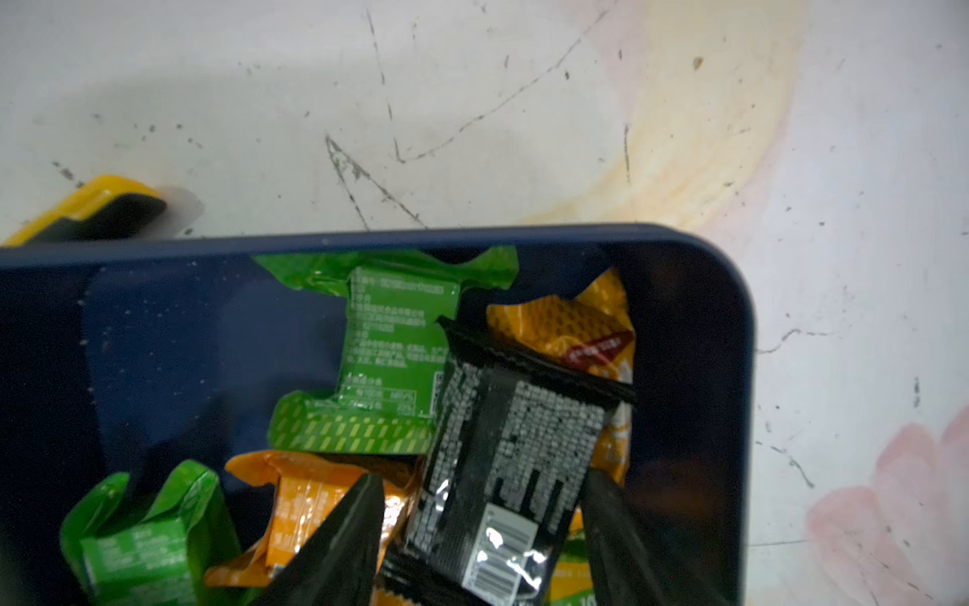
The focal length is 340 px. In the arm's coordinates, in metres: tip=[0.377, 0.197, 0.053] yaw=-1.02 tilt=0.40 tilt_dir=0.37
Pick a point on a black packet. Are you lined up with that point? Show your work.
Black packet: pixel (516, 445)
Spot straight below the gripper: (481, 491)
Error right in the image ≈ 0.009 m
Error up in the image ≈ 0.014 m
Image right, in the arm's axes = (cos(yaw), sin(yaw)) = (cos(-1.02), sin(-1.02)) = (0.523, -0.852)
Image up, in the arm's axes = (-sin(yaw), cos(yaw)) = (0.852, 0.523)
Move = error right × image right + error up × image up = 0.009 × (0.523, -0.852) + 0.014 × (0.852, 0.523) = (0.017, 0.000) m
Target = tip + move = (0.377, 0.197) + (0.017, 0.000) = (0.394, 0.197) m
Length of the move = √(0.017² + 0.000²) = 0.017 m
Lined up (within 0.02 m)? 0.017 < 0.02, so yes
